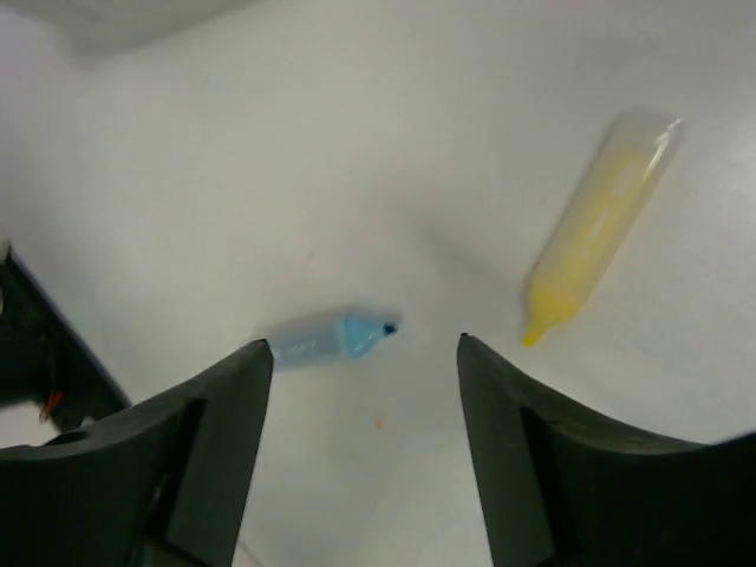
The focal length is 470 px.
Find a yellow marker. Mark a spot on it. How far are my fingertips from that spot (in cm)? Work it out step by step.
Where the fingertips would meet: at (363, 347), depth: about 14.9 cm
Yellow marker: at (642, 142), depth: about 17.3 cm
Forward = object depth - fingertip depth = 17.3 - 14.9 = 2.4 cm
Right of the fingertips: about 10.3 cm
Down from the fingertips: about -7.3 cm
Straight-line distance = sqrt(forward^2 + right^2 + down^2) = sqrt(2.4^2 + 10.3^2 + (-7.3)^2) = 12.9 cm
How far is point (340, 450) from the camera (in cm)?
26.3
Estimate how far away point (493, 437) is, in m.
0.10
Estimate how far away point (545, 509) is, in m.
0.07
